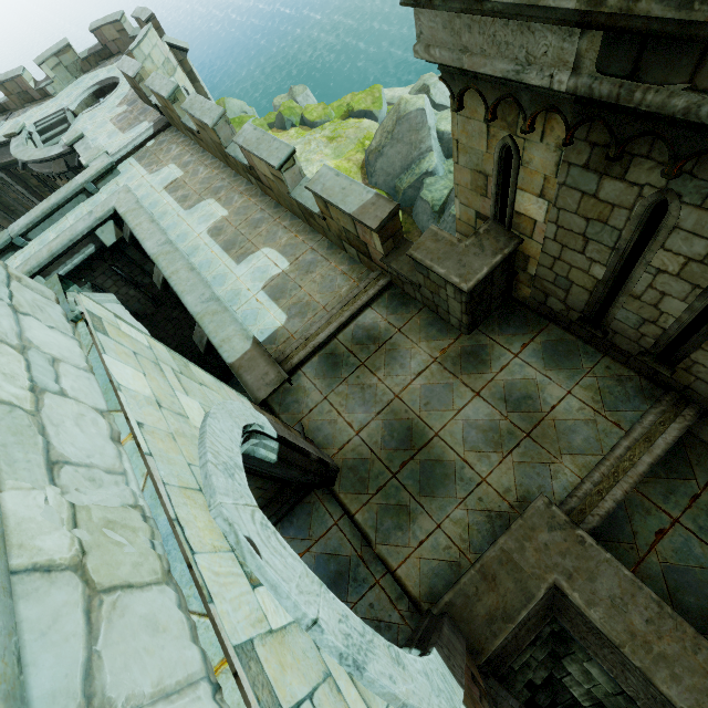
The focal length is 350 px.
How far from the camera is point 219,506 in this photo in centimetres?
184

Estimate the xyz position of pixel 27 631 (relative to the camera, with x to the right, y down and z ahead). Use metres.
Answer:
(-0.82, 0.69, 0.89)

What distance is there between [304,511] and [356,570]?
49.3 inches

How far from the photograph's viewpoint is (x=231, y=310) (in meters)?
8.31

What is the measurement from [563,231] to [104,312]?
539cm

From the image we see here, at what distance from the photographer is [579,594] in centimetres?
417

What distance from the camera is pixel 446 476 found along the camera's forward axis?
570 cm

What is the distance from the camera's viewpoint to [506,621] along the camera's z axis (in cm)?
424

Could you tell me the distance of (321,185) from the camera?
7453 mm

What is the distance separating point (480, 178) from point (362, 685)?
19.3 ft

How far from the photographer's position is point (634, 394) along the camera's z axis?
5.48 m

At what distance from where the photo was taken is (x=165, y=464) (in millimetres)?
1849

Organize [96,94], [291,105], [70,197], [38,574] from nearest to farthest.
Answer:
[38,574] → [70,197] → [96,94] → [291,105]

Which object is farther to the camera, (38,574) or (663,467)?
(663,467)

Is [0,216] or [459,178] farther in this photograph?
[0,216]

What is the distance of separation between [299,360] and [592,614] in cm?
586

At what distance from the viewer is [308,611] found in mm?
1767

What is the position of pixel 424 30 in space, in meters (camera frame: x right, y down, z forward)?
(0.81, -3.71, 4.06)

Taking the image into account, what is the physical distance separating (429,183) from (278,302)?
18128 mm

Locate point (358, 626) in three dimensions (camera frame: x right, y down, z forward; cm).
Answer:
(3, 160, 207)

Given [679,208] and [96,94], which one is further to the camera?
[96,94]

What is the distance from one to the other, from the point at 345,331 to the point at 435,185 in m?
18.8

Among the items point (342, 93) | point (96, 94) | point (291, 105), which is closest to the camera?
point (96, 94)
